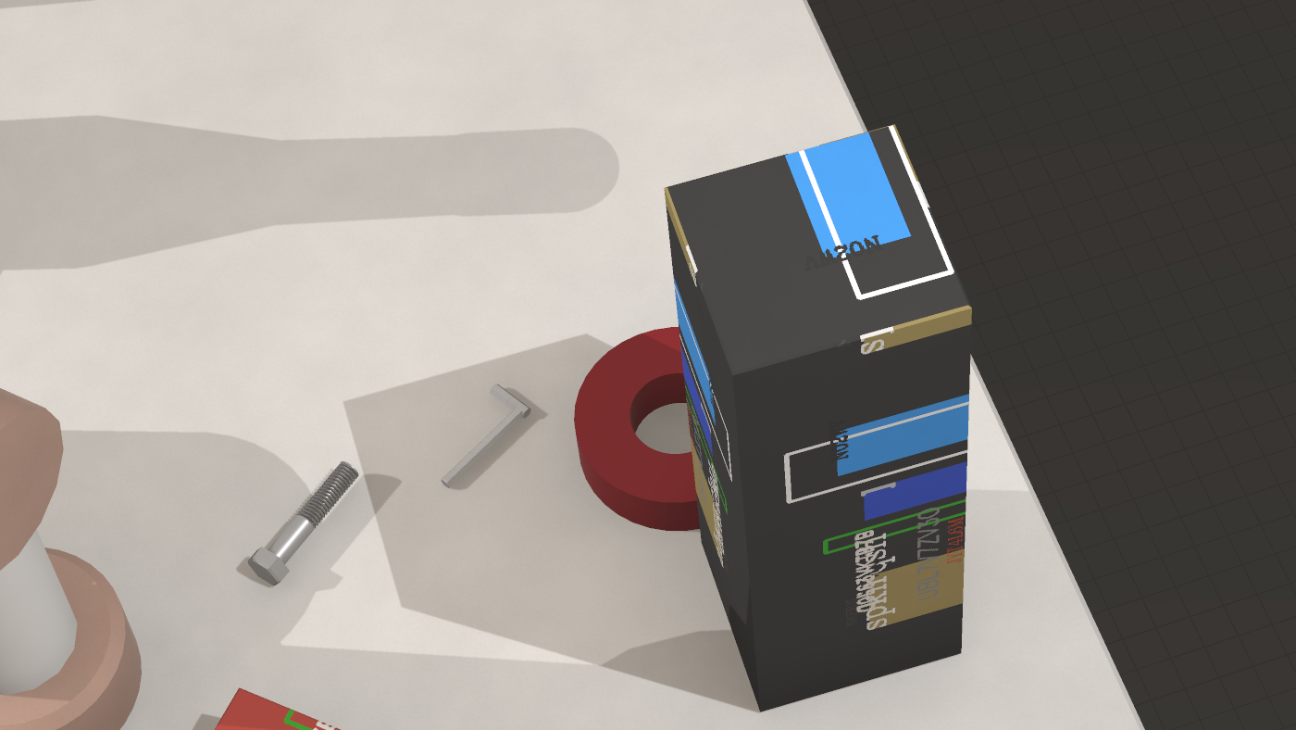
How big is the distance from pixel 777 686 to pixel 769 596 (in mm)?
61

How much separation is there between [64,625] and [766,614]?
225mm

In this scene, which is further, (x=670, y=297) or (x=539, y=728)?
(x=670, y=297)

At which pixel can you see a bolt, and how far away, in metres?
(302, 526), 1.114 metres

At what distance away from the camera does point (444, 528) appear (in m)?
1.121

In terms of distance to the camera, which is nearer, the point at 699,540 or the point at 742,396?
the point at 742,396

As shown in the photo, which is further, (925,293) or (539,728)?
(539,728)

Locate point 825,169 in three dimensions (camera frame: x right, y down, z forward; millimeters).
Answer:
(50, -55, 938)

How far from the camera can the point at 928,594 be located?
1.042 meters

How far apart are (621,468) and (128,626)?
0.171 metres

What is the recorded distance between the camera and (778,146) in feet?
3.931

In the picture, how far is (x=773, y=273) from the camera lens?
0.920 meters

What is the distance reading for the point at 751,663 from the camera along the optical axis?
106.2 centimetres

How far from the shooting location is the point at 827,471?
3.152 ft

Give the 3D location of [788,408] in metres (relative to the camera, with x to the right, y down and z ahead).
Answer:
(0.039, 0.012, 0.926)

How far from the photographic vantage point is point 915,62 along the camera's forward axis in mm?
2038

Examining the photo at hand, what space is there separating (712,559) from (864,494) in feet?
0.404

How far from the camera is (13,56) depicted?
1244mm
